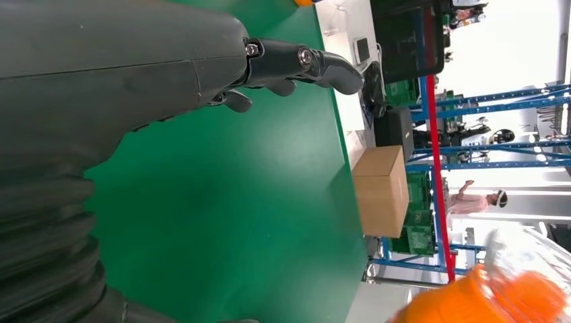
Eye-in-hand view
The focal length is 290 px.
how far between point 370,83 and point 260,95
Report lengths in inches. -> 24.9
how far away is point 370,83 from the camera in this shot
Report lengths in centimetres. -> 104.9
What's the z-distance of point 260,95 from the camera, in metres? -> 0.545
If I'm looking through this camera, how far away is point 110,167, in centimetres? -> 32.1
